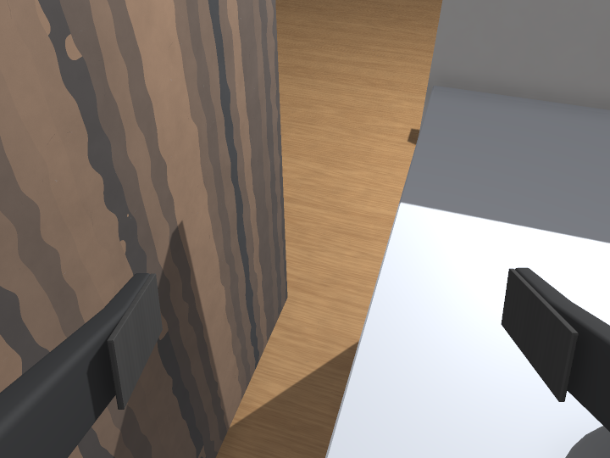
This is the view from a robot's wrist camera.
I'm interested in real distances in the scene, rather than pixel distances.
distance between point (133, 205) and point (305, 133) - 1640 millimeters
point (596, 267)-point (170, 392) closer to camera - point (596, 267)
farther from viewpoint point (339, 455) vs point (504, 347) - point (504, 347)
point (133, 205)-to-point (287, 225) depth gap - 1135 millimeters
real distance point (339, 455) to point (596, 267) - 381 millimeters
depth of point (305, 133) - 2205 millimeters
